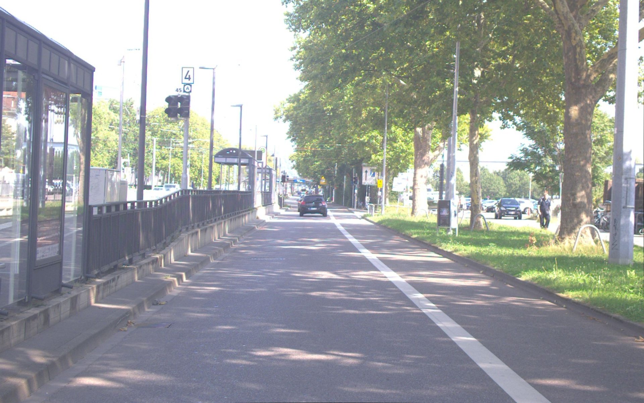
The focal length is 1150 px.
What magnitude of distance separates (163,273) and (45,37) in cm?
744

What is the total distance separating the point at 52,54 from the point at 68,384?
382 cm

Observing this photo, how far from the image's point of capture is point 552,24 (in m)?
34.0

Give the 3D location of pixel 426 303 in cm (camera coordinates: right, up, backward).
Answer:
(141, -139, -1521)

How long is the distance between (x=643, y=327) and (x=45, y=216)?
631 cm

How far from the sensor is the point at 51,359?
9107mm

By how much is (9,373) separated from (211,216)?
21231 millimetres

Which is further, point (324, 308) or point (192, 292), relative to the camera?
point (192, 292)

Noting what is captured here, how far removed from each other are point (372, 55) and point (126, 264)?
29.0 meters

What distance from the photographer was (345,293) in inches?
647

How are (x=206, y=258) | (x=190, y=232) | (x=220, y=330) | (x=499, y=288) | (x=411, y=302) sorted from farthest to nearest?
(x=190, y=232)
(x=206, y=258)
(x=499, y=288)
(x=411, y=302)
(x=220, y=330)

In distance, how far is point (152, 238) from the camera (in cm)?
1871

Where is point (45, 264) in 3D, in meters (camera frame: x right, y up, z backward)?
(-2.65, -0.64, -11.09)

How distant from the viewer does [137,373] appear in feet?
30.1

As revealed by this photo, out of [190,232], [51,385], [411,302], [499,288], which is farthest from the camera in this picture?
[190,232]

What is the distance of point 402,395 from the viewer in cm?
830

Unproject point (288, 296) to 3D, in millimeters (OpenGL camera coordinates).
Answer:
(-436, -1354, -15843)

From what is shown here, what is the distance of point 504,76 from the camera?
44280mm

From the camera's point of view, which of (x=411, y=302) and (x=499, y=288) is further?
(x=499, y=288)

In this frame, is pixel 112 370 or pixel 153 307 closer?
pixel 112 370

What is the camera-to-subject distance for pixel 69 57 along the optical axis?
12.0 metres

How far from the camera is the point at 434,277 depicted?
1989 centimetres

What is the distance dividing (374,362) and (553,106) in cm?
3979
